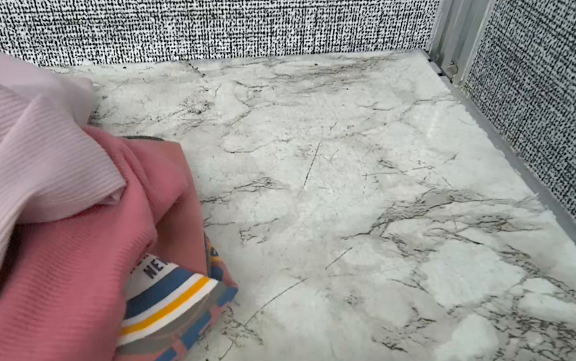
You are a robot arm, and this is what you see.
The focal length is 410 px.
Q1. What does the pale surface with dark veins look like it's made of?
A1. Marble, or a marble-look material

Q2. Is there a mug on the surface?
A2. No, there isn't.

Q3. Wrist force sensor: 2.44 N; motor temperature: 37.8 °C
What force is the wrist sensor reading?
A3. The wrist force sensor reads 2.44 N.

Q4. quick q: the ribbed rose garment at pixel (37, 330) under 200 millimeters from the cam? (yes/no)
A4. Yes.

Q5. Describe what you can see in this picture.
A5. A loose pile of pink fabric lies on the left side of a white and grey marble-patterned surface, with a striped, colourful piece showing at its lower edge. Behind and to the right stand panels with a black and white woven-looking pattern, meeting at a grey corner strip. The rest of the surface is mostly bare.

